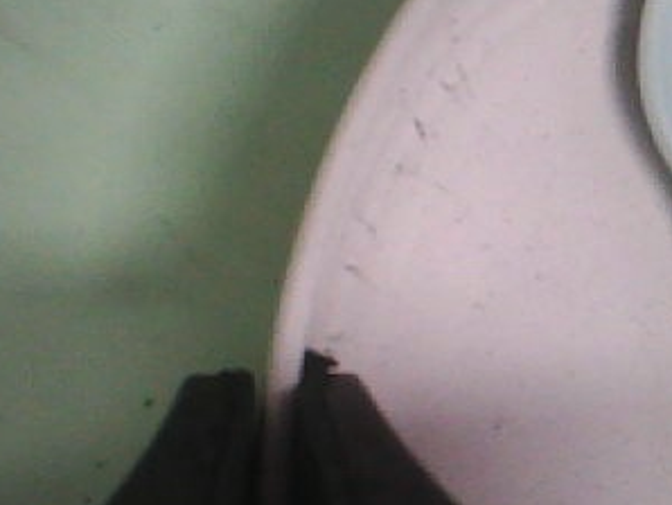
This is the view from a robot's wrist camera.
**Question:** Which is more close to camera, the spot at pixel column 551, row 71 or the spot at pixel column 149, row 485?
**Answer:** The spot at pixel column 149, row 485

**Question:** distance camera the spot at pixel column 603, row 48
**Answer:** 16.8 cm

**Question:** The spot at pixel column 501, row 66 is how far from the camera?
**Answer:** 15.7 cm

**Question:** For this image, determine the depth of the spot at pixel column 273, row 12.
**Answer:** 15.9 cm

